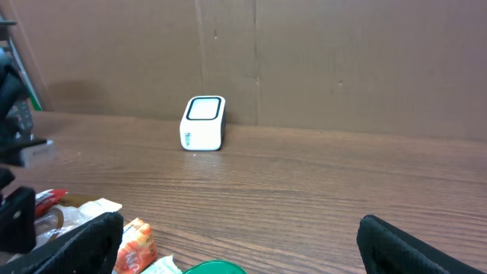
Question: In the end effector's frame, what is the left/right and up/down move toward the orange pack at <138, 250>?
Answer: Shift 0.114 meters left and 0.155 meters down.

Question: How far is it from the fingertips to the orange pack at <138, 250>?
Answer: 0.228 meters away.

